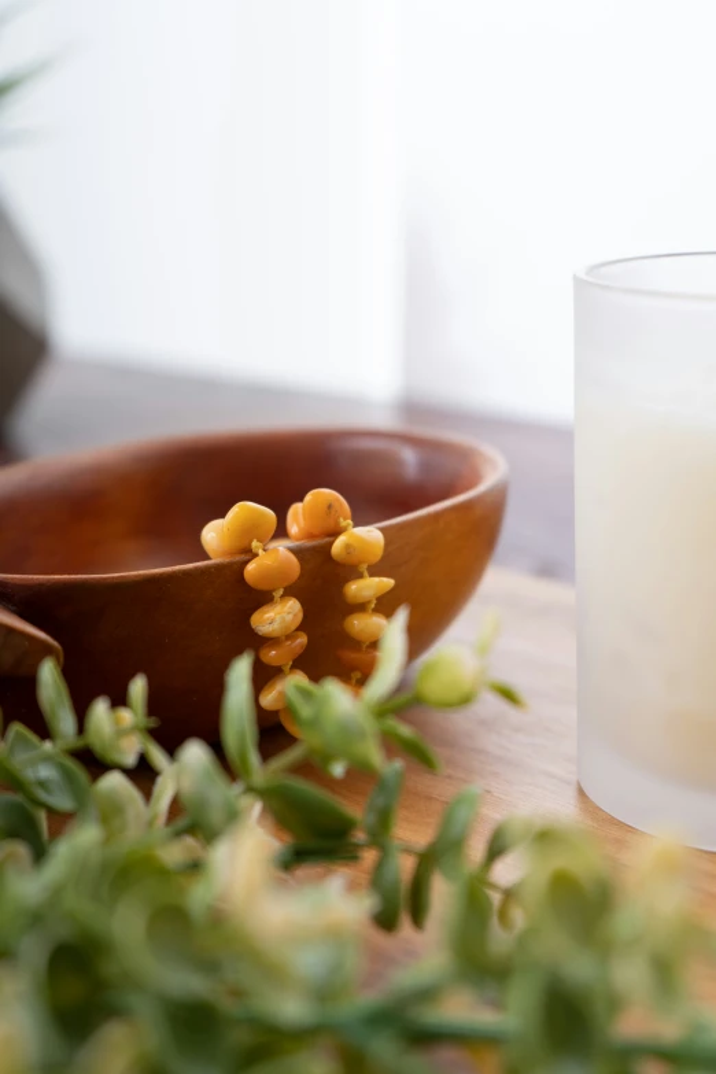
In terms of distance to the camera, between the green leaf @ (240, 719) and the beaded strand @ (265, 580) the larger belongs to the beaded strand.
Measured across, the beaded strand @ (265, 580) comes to 0.8cm.
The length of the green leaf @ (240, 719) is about 1.6cm.
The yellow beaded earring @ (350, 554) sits 35.3cm from the camera.
